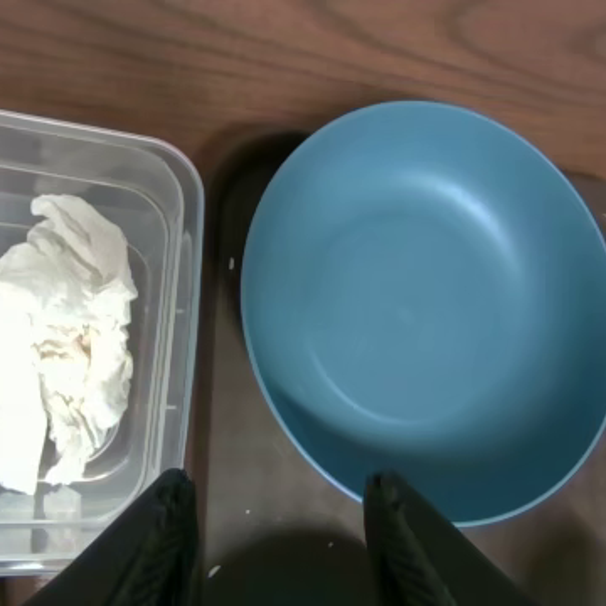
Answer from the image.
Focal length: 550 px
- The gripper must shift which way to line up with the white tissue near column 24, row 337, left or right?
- left
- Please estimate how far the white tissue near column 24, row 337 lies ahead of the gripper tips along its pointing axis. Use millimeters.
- approximately 105 mm
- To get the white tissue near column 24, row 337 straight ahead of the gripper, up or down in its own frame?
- down
